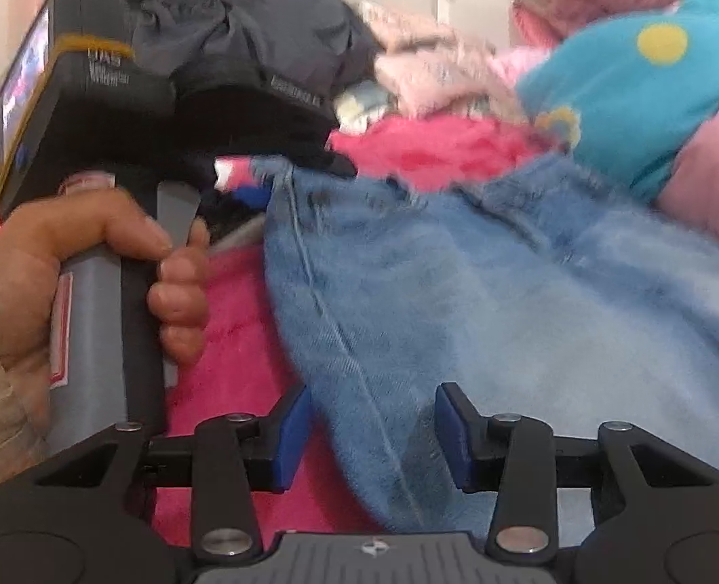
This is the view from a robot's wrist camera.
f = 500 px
In this image, the depth of the surface at (691,125) is roughly 0.38 m.
A straight line from the surface at (370,325) to the surface at (475,458) would be 0.13 m long.
Between the surface at (427,386) and the surface at (633,159), the greater distance from the camera belongs to the surface at (633,159).
